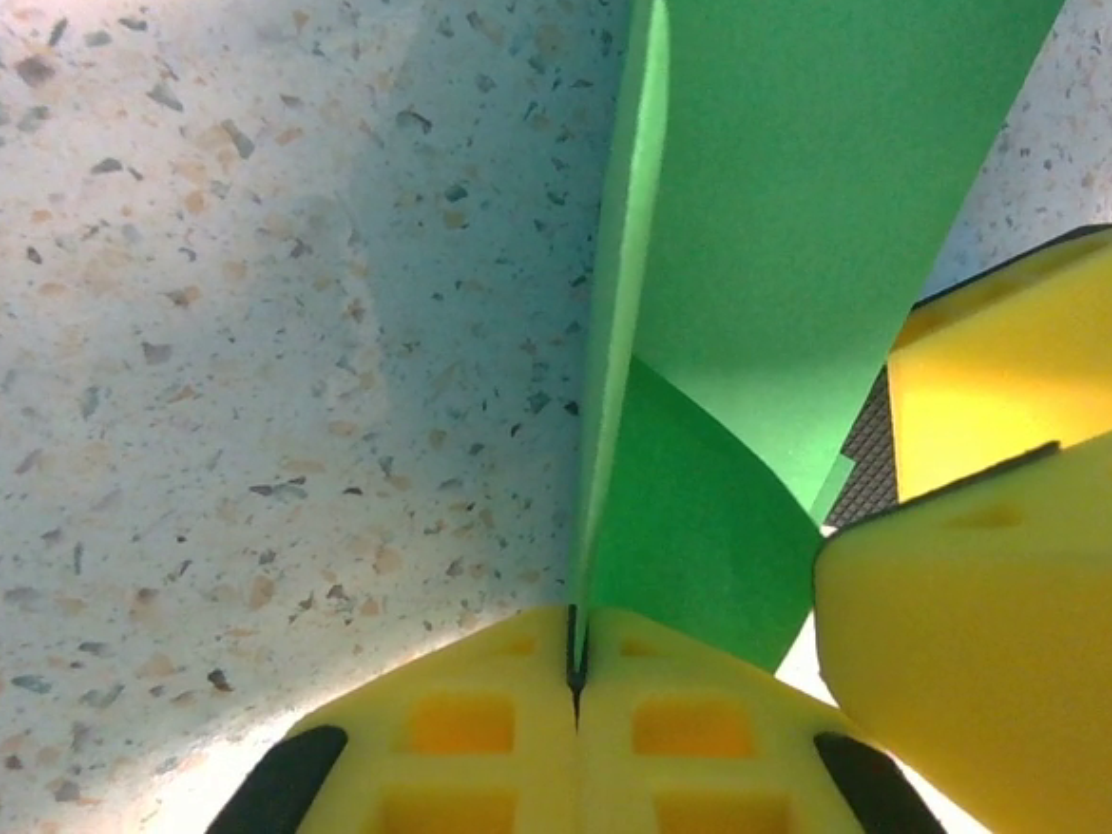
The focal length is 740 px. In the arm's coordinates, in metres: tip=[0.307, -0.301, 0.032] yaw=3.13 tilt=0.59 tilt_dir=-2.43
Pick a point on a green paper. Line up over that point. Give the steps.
Green paper: at (709, 538)
Spot straight below the gripper: (518, 592)
Offset right in the image ≈ 0.024 m
Offset up in the image ≈ 0.009 m
Image right, in the arm's axes = (cos(yaw), sin(yaw)) = (cos(3.13), sin(3.13)) = (-1.000, 0.012)
Image up, in the arm's axes = (-sin(yaw), cos(yaw)) = (-0.012, -1.000)
Move = offset right × image right + offset up × image up = 0.024 × (-1.000, 0.012) + 0.009 × (-0.012, -1.000) = (-0.024, -0.009) m
Goal = tip + move = (0.307, -0.301) + (-0.024, -0.009) = (0.283, -0.310) m
Length of the move = √((-0.024)² + (-0.009)²) = 0.026 m
Lined up already (within 0.02 m)? 0.026 ≥ 0.02, so no
